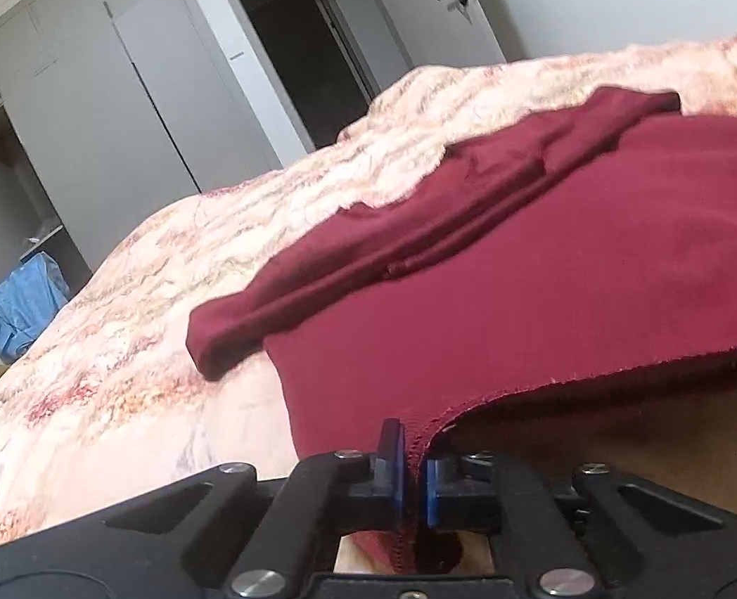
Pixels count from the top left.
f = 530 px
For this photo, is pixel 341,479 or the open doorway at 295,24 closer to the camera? Pixel 341,479
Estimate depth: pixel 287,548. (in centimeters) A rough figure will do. 7 centimeters
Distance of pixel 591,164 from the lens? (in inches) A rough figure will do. 15 inches
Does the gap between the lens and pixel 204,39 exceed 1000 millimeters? Yes
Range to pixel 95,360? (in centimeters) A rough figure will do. 65 centimeters
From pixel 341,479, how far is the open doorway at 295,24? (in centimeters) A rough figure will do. 478 centimeters
